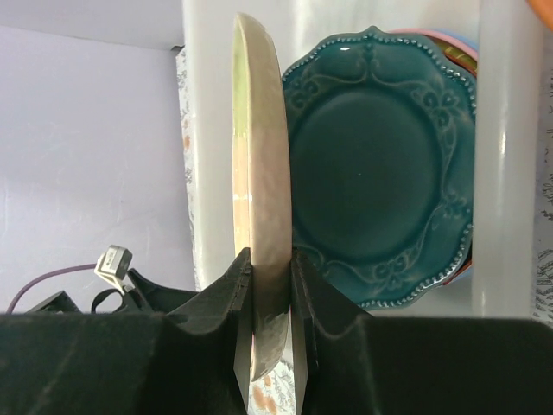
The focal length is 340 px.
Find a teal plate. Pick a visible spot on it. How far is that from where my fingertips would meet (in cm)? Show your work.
Where the fingertips would meet: at (273, 255), depth: about 14.9 cm
Teal plate: at (381, 110), depth: about 23.3 cm
Ahead = object depth - fingertip depth = 23.3 - 14.9 = 8.4 cm
Right of the fingertips: about 7.4 cm
Down from the fingertips: about -8.9 cm
Total distance = sqrt(ahead^2 + right^2 + down^2) = sqrt(8.4^2 + 7.4^2 + (-8.9)^2) = 14.3 cm
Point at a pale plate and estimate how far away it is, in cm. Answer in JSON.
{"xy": [262, 207], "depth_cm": 11.7}
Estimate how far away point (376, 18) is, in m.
0.301
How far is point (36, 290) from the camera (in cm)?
63.9
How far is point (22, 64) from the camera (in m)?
0.614
